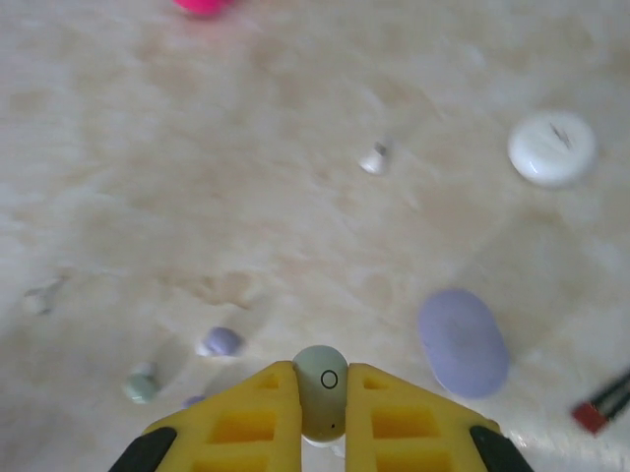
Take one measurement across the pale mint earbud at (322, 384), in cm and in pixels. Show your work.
Real size ≈ 2.1 cm
Opposite edges: (317, 346), (331, 443)
Size in the image = √((331 − 317)² + (443 − 346)²) = 98 px
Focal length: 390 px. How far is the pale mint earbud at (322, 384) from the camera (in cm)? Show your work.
Distance from the camera = focal length × real size ÷ size in the image = 390 × 2.1 ÷ 98 = 8.4 cm
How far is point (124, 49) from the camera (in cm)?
40.1
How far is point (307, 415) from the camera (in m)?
0.084
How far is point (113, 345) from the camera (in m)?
0.283
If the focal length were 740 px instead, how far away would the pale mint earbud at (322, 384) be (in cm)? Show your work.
Distance from the camera = focal length × real size ÷ size in the image = 740 × 2.1 ÷ 98 = 15.9 cm
